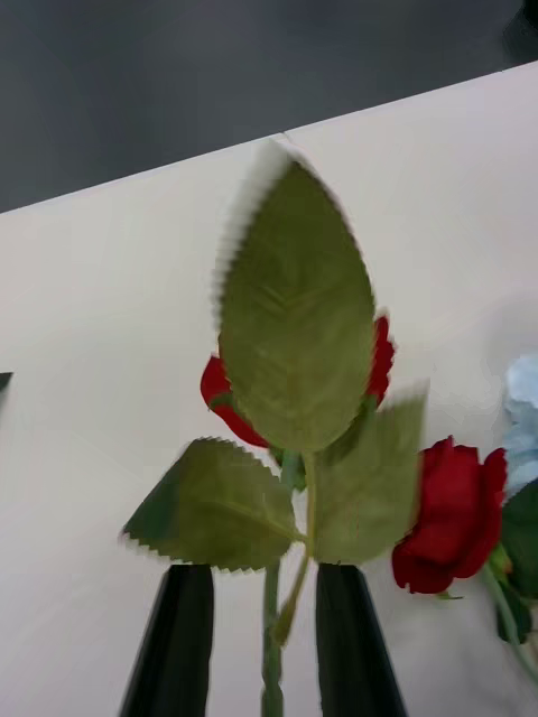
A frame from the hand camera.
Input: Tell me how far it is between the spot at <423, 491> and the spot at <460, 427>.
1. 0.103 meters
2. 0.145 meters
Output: 1. 0.103 meters
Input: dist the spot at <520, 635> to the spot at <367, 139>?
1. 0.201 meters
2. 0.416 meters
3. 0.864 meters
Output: 2. 0.416 meters
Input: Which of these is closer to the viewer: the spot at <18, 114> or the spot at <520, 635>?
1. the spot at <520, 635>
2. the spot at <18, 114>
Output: 1. the spot at <520, 635>
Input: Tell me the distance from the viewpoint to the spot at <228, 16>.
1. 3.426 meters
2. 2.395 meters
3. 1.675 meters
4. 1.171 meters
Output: 3. 1.675 meters
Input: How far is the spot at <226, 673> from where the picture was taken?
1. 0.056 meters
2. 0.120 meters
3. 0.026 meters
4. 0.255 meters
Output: 4. 0.255 meters
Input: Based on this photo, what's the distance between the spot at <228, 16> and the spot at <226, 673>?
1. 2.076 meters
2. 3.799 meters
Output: 1. 2.076 meters
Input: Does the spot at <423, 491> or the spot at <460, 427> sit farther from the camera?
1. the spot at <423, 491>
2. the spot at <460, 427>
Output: 2. the spot at <460, 427>
